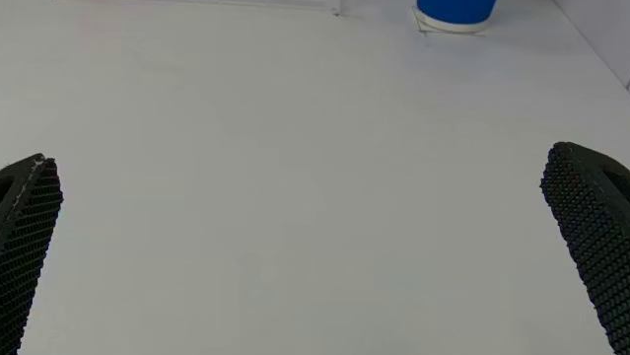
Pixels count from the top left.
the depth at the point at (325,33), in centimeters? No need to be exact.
The depth is 50 centimeters.

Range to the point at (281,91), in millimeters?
Depth: 420 millimeters.

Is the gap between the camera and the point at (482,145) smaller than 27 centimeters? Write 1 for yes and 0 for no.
0

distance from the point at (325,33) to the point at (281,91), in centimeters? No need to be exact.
10 centimeters or so.

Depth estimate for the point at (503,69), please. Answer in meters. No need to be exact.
0.48 meters.

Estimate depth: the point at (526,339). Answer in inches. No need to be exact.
About 11 inches from the camera.

